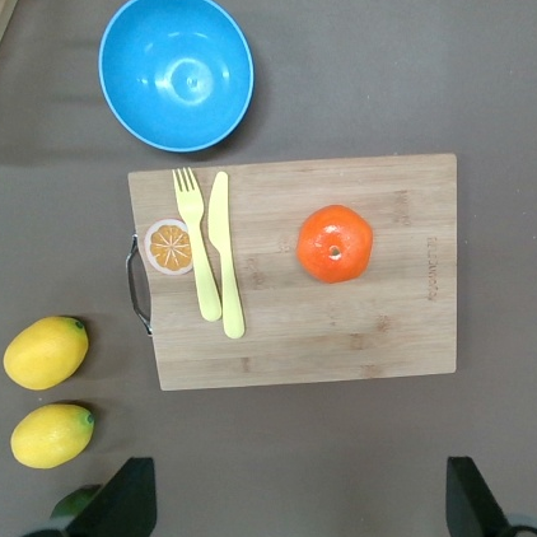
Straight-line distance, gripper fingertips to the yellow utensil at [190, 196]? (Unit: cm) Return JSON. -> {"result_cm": 38.2}
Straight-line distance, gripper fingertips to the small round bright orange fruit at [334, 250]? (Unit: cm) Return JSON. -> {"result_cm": 30.7}
